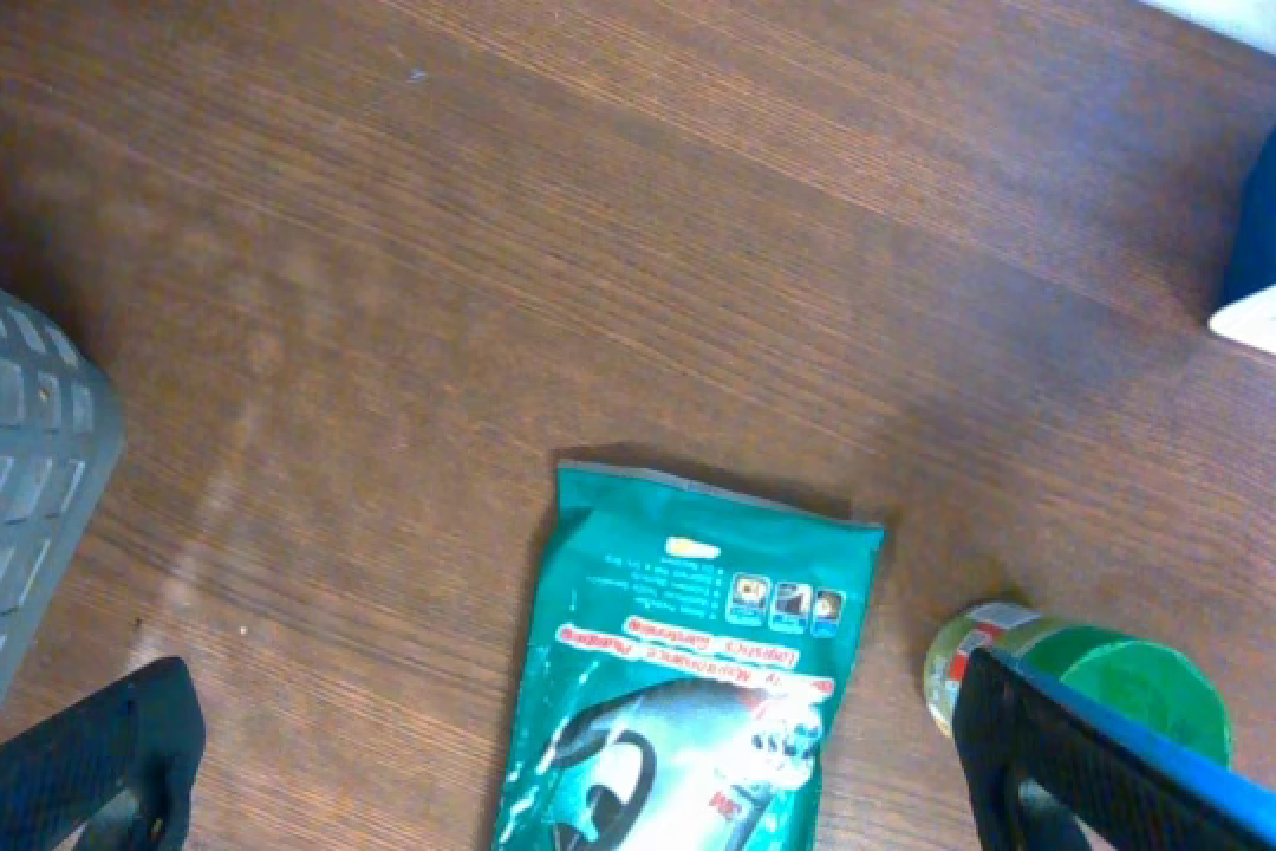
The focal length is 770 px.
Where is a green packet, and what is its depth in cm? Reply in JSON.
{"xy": [705, 582], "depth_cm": 31.1}
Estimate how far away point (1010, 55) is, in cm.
36.5
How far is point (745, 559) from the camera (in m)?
0.313
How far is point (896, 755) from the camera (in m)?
0.333
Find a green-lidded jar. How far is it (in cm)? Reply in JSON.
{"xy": [1130, 672], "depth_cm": 25.6}
